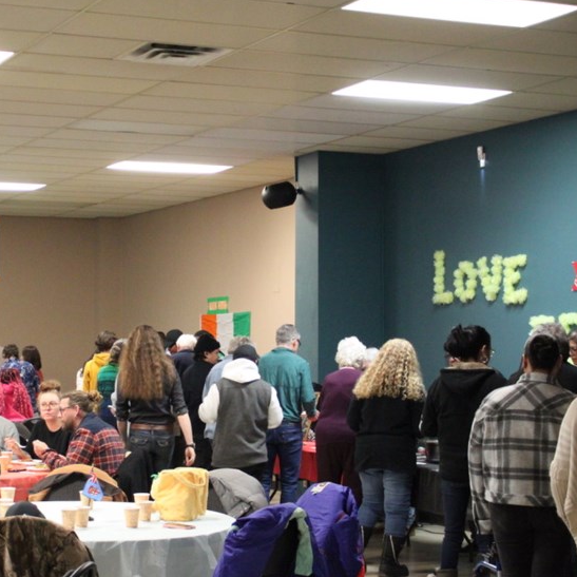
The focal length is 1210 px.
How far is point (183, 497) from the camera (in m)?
5.312
